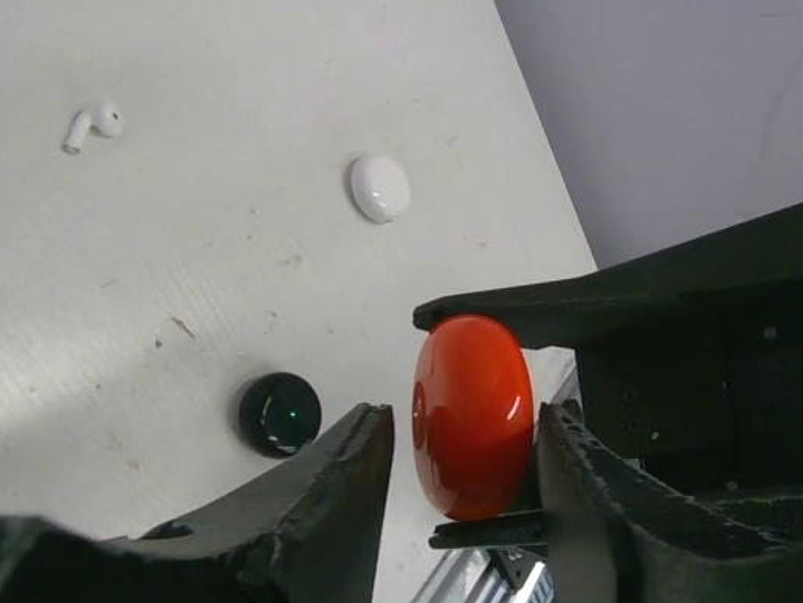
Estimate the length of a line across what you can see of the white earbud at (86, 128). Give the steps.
Physical span ≈ 2.7 cm
Opposite edges: (65, 138), (120, 115)
Apparent span = √((120 − 65)² + (138 − 115)²) = 60 px
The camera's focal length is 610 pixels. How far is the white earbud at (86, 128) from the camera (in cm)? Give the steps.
Distance from the camera = focal length × physical span ÷ apparent span = 610 × 2.7 ÷ 60 = 27.4 cm
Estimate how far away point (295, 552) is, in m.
0.066
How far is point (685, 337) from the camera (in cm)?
19.0
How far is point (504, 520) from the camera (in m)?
0.142
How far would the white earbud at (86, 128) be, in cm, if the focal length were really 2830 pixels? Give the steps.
Distance from the camera = focal length × physical span ÷ apparent span = 2830 × 2.7 ÷ 60 = 127.4 cm
